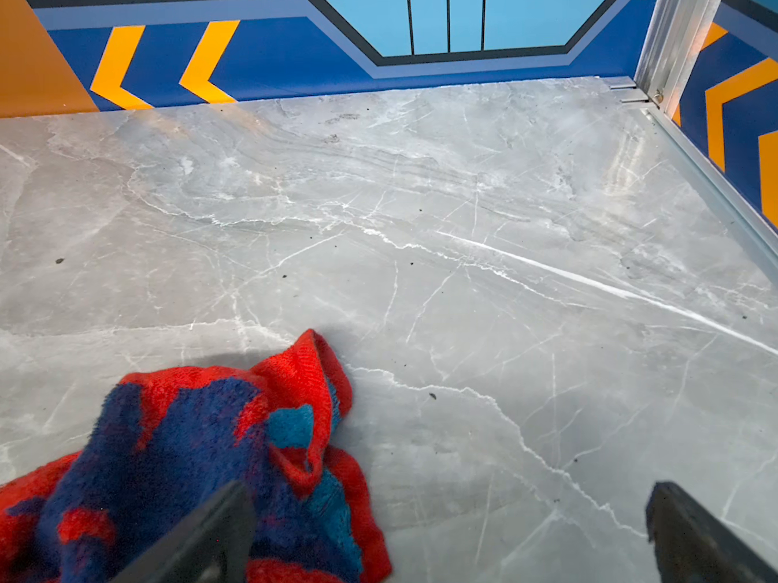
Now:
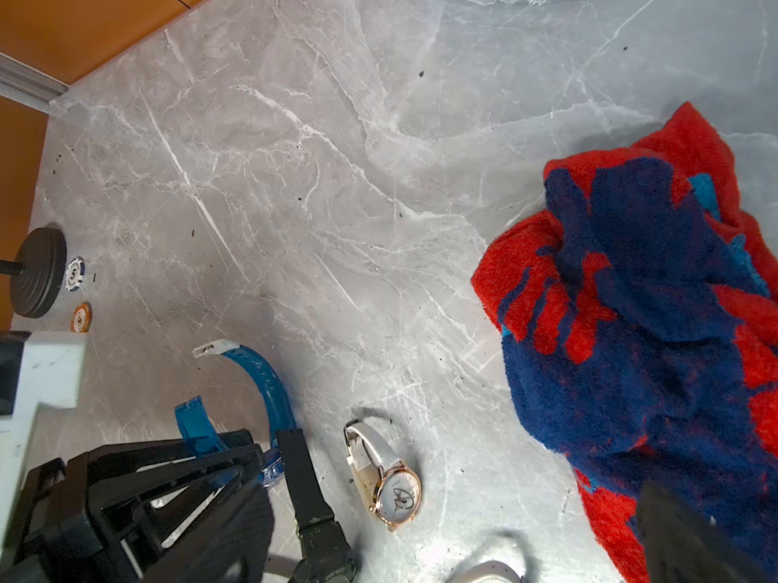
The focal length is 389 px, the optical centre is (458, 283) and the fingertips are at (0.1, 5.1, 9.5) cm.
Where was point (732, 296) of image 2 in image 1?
[274, 579]
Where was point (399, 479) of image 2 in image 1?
out of view
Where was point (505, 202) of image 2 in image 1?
[82, 429]
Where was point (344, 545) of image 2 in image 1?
out of view
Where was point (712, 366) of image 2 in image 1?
out of view
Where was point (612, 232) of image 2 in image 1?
[163, 477]
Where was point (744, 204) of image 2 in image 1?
[356, 444]
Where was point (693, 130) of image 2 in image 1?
[304, 356]
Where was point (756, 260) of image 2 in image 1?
[353, 517]
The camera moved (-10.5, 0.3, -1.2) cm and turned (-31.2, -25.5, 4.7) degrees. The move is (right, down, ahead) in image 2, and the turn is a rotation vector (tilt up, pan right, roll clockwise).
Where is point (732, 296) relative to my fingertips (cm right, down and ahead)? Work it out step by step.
In image 1: (274, 579)
Lens distortion: small
Without the rotation = (274, 579) rotated by (31.2, 25.5, -4.7) degrees = (489, 316)
Disparity in x = 489 - 732 = -243 px
Pixels from centre = 489 - 458 = 31 px
Depth = (focal length · move right - pixels from centre · move ahead) / disparity = (389 · (-10.5) - 31 · (-1.2)) / (-243) = (-4084.5 - (-37.2)) / (-243) = -4047.3 / (-243) = 16.7 cm
Right of the camera = (x - centre x) · depth / focal length = (732 - 458) · 16.7 / 389 = 11.8 cm
Down from the camera = (y - centre y) · depth / focal length = (296 - 283) · 16.7 / 389 = 0.6 cm
Offset = (right, down, depth) - fingertips = (11.8, 0.6, 16.7) - (0.1, 5.1, 9.5) = (11.7, -4.5, 7.2) cm
Is that point where the fingertips would close? no
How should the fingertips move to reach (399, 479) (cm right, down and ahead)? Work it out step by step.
In image 1: out of view, so can't triangulate
Depth by eye ≈ 23.8 cm
Right of the camera ≈ -3.6 cm
Down from the camera ≈ 11.2 cm
Offset = (right, down, depth) - fingertips = (-3.6, 11.2, 23.8) - (0.1, 5.1, 9.5) = (-3.7, 6.1, 14.3) cm
Is that point where the fingertips would close? no
